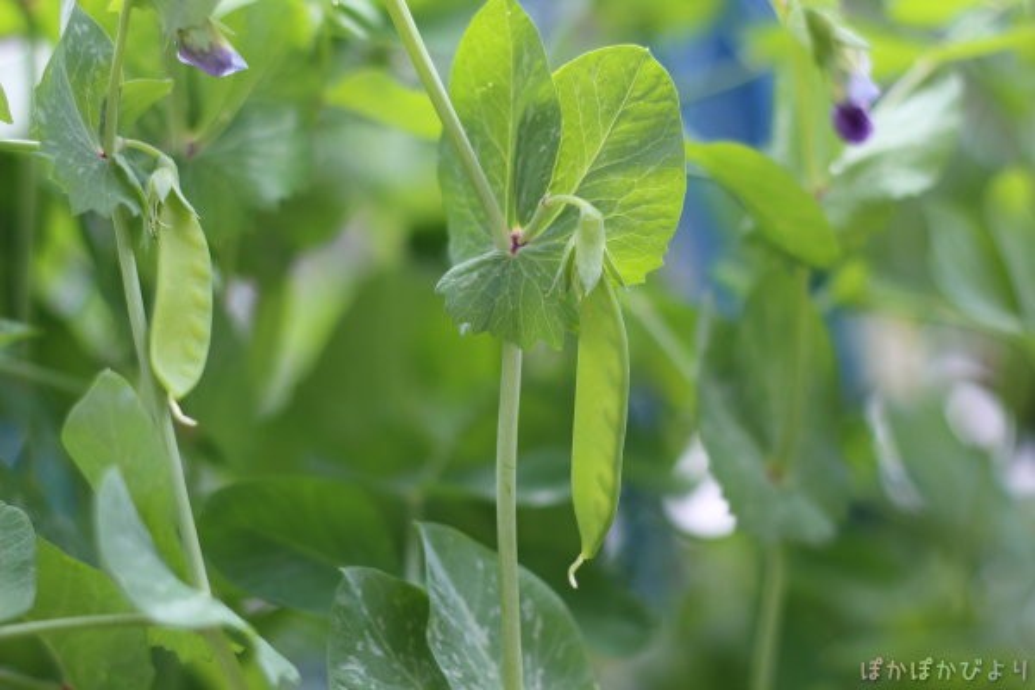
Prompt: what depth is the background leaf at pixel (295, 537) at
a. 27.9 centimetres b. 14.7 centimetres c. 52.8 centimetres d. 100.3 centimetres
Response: c

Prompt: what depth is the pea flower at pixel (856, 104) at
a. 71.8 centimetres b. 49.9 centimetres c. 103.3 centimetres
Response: b

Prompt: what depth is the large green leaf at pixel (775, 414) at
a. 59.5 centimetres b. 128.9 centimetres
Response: a

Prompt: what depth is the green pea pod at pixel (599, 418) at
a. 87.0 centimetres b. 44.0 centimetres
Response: b

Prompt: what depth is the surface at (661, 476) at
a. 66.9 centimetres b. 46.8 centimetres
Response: a

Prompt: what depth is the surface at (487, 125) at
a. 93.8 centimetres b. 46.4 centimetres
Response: b

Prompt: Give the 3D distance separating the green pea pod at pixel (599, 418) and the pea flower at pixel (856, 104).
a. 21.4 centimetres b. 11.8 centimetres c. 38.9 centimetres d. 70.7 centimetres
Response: b

